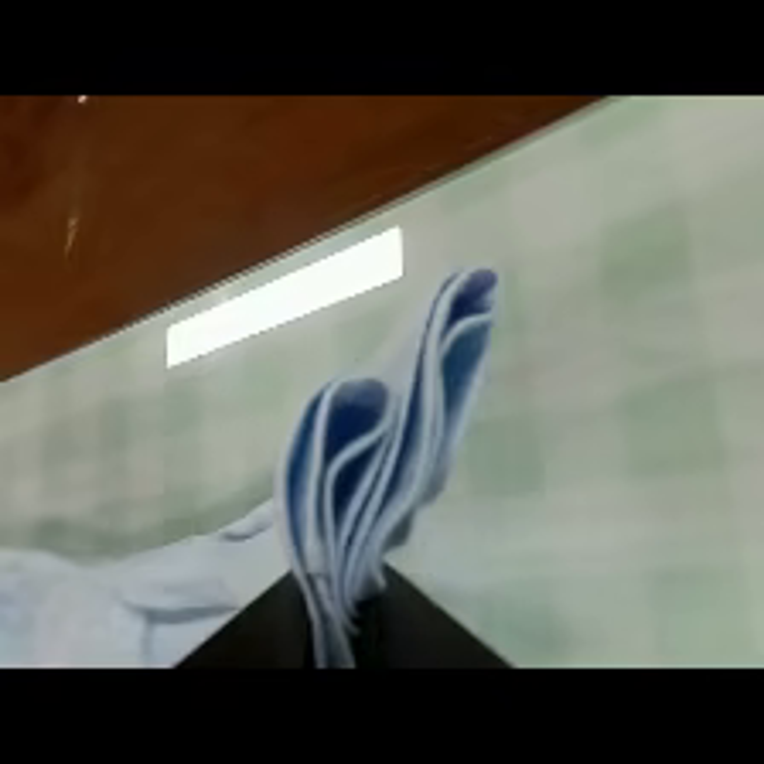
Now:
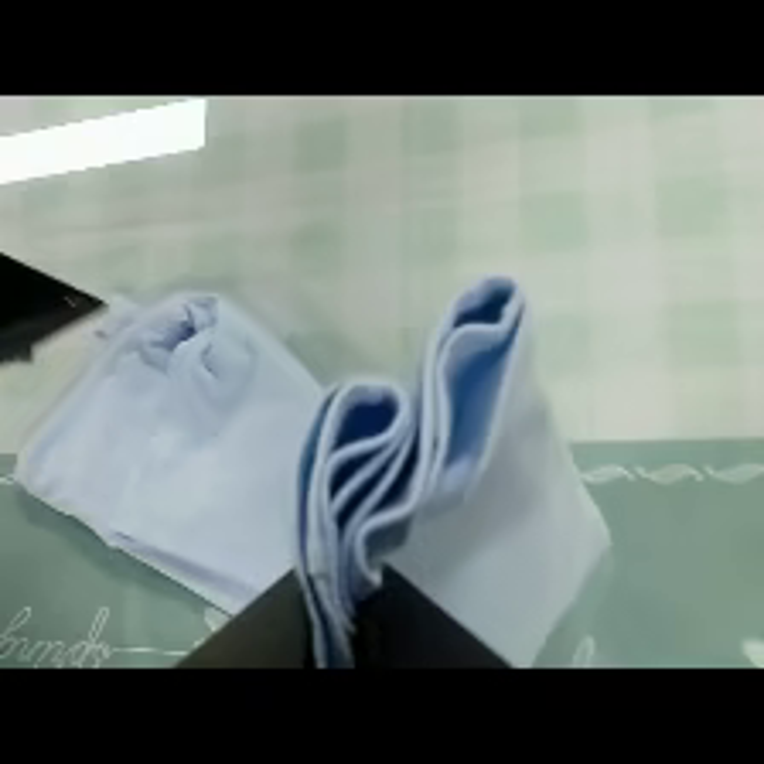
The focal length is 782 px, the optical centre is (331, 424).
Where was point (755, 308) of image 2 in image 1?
out of view
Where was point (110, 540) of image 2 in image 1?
out of view
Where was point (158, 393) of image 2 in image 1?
out of view
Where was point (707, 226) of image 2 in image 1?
out of view
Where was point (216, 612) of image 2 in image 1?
out of view
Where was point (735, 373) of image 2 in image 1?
out of view
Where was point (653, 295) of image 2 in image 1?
out of view
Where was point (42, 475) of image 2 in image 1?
out of view
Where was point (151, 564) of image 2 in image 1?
out of view
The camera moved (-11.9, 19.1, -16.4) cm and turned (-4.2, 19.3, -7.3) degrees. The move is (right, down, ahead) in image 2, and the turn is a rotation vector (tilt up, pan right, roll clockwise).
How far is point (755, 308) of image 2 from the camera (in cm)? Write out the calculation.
In image 1: out of view, so can't triangulate
Depth ≈ 43.4 cm
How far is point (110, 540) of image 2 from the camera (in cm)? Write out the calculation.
In image 1: out of view, so can't triangulate
Depth ≈ 55.3 cm
